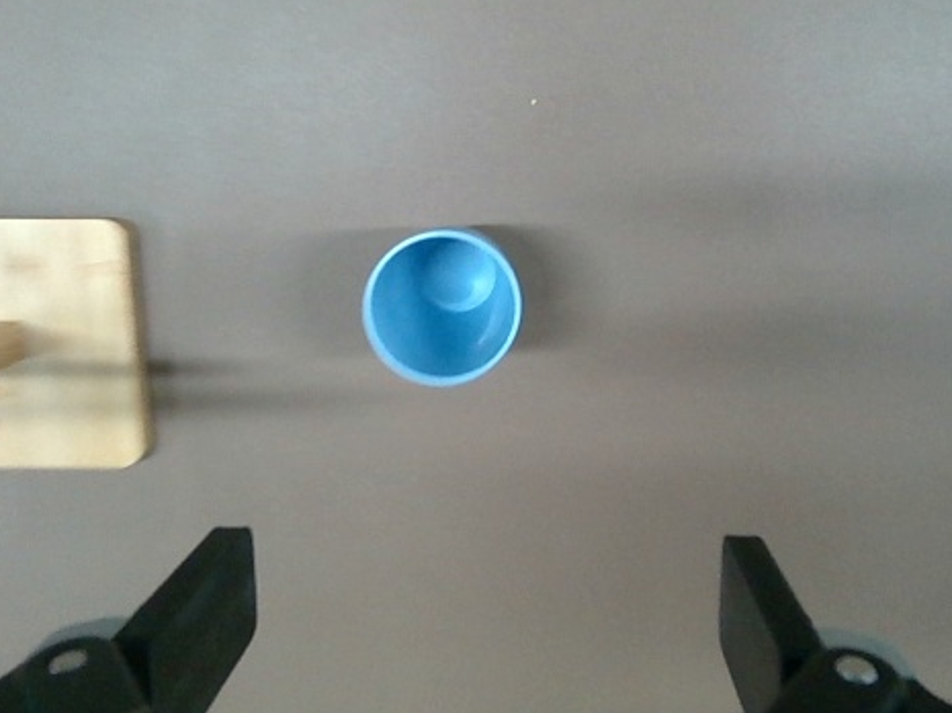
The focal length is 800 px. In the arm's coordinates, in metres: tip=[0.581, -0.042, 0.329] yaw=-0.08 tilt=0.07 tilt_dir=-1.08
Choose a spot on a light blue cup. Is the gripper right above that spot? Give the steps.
Light blue cup: pixel (443, 300)
Spot straight below the gripper: (502, 308)
Error right in the picture ≈ -0.037 m
Error up in the picture ≈ 0.002 m
Picture right, in the arm's axes = (cos(yaw), sin(yaw)) = (cos(-0.08), sin(-0.08)) = (0.997, -0.080)
Picture up, in the arm's axes = (-sin(yaw), cos(yaw)) = (0.080, 0.997)
Move = error right * picture right + error up * picture up = -0.037 * (0.997, -0.080) + 0.002 * (0.080, 0.997) = (-0.037, 0.005) m
Goal = tip + move = (0.581, -0.042) + (-0.037, 0.005) = (0.544, -0.037) m
Length of the move = sqrt((-0.037)^2 + 0.005^2) = 0.037 m
Lined up (within 0.02 m)? 0.037 >= 0.02, so no
